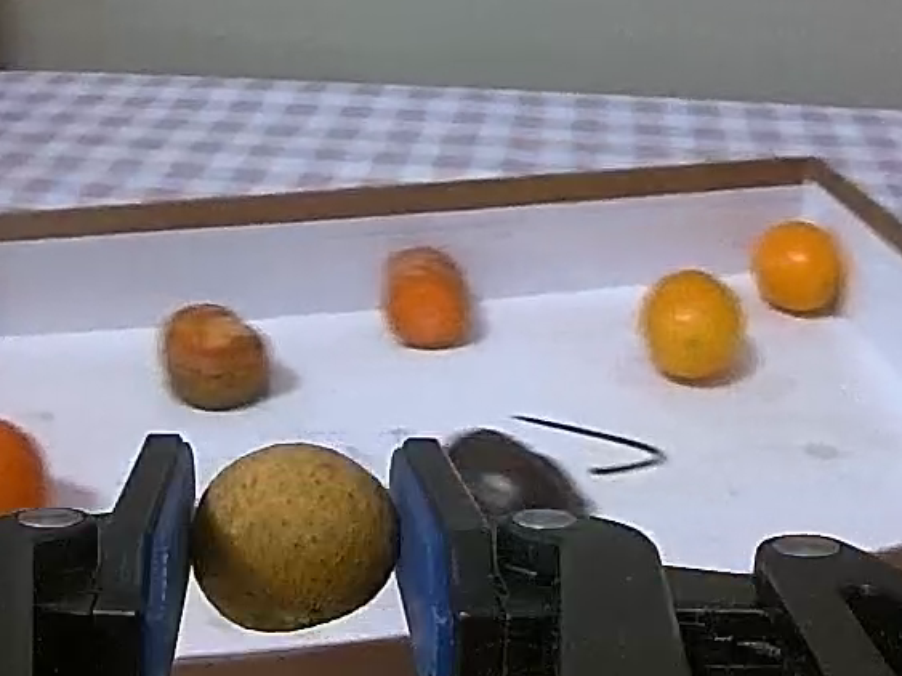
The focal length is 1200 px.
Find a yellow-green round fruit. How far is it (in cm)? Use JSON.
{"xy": [290, 543], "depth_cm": 12.9}
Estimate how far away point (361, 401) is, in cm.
36.0
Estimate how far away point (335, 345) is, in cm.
39.2
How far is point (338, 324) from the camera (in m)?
0.40
